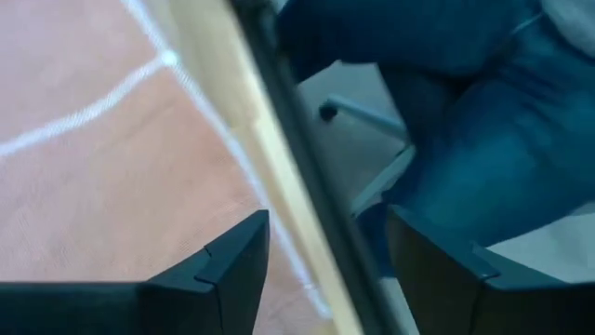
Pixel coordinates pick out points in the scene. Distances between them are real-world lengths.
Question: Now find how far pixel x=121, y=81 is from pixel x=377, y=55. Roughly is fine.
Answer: Looks like 518 millimeters.

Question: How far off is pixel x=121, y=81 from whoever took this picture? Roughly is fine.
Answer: It's about 158 millimeters away.

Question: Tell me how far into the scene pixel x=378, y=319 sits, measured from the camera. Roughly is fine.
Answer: It's about 146 millimeters away.

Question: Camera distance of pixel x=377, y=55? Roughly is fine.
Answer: About 580 millimeters.

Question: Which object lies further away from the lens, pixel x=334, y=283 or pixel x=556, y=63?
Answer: I'd go with pixel x=556, y=63.

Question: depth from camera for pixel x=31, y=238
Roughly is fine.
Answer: 130 millimeters from the camera.

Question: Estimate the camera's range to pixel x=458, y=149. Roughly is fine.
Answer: Close to 450 millimeters.

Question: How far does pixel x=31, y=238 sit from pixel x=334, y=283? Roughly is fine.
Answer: Approximately 137 millimeters.

